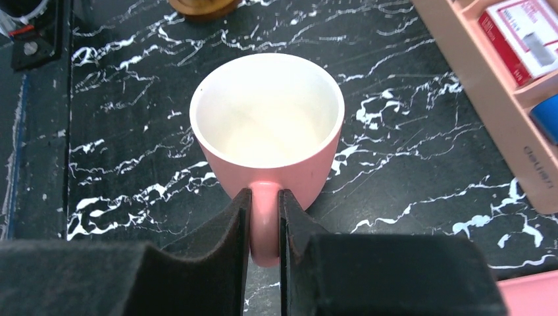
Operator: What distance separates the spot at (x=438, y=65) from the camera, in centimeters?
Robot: It's roughly 26.0 centimeters from the lens.
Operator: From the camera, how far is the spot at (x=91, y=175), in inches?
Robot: About 11.9 inches from the camera.
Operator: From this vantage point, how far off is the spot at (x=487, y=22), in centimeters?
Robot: It's roughly 22.4 centimeters from the lens.
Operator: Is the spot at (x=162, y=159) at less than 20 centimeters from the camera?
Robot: No.
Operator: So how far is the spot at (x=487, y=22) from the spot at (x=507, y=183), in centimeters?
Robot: Around 12.8 centimeters.
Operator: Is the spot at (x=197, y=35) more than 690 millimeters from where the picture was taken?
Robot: No.
